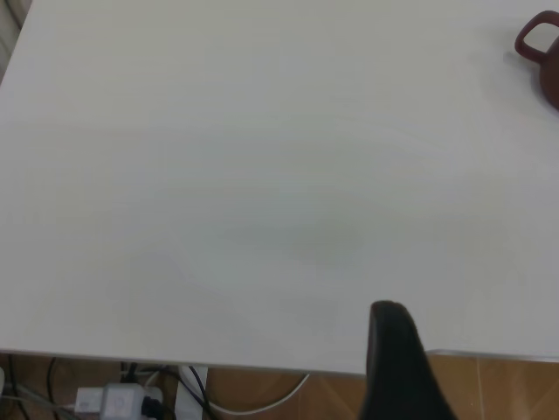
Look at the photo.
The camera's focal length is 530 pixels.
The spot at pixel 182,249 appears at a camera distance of 49.3 cm.
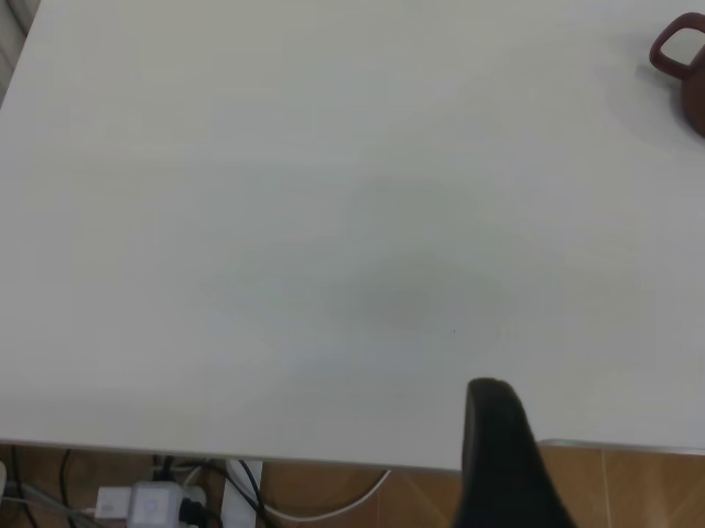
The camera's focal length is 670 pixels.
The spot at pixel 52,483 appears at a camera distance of 124.4 cm.
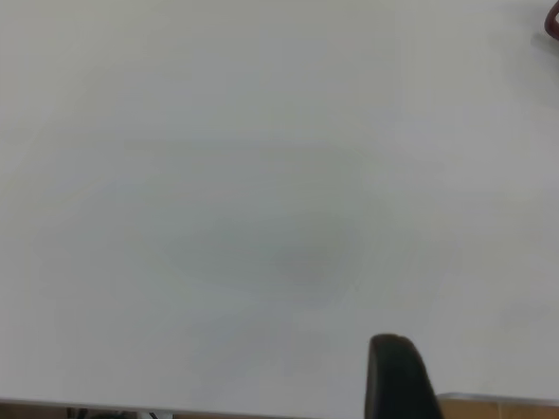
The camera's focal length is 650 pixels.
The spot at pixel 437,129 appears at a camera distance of 55.4 cm.
